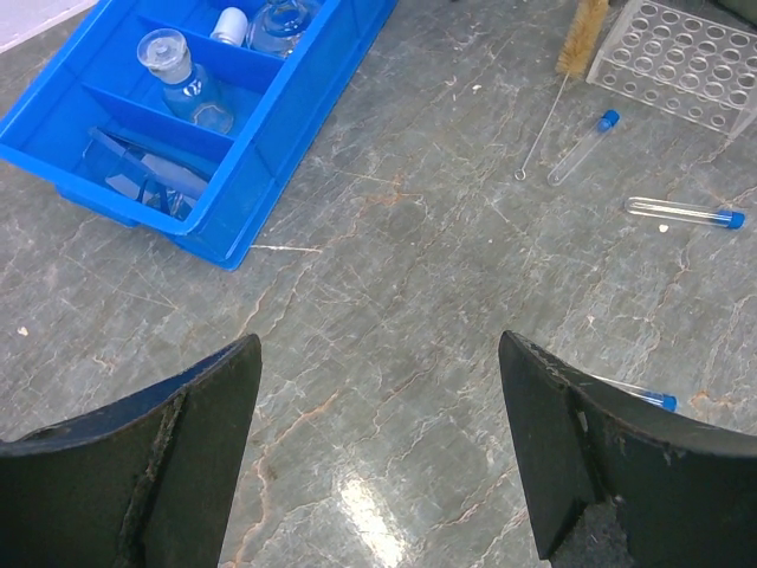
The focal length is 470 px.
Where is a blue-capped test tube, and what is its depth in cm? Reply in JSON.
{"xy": [610, 117], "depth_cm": 39.0}
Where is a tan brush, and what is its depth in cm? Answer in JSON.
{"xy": [584, 30], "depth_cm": 41.3}
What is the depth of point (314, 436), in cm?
33.9
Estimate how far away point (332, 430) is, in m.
0.339
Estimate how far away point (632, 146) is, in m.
0.392
